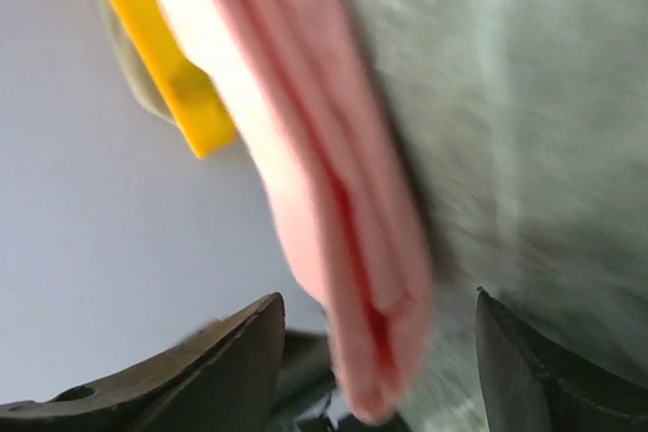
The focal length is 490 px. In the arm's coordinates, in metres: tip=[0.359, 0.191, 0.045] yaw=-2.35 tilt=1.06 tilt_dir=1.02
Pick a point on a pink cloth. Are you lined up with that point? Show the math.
Pink cloth: at (256, 16)
Going straight down, the gripper lands at: (463, 262)
Gap right in the picture ~ -0.081 m
Gap up in the picture ~ 0.046 m
Picture right, in the arm's axes = (cos(yaw), sin(yaw)) = (cos(-2.35), sin(-2.35)) = (-0.703, -0.711)
Picture up, in the arm's axes = (-sin(yaw), cos(yaw)) = (0.711, -0.703)
Move = gap right * picture right + gap up * picture up = -0.081 * (-0.703, -0.711) + 0.046 * (0.711, -0.703) = (0.090, 0.025) m
New position = tip + move = (0.359, 0.191) + (0.090, 0.025) = (0.449, 0.216) m
Length of the move = sqrt(0.090**2 + 0.025**2) = 0.093 m
Lined up (within 0.02 m)? 0.093 >= 0.02, so no
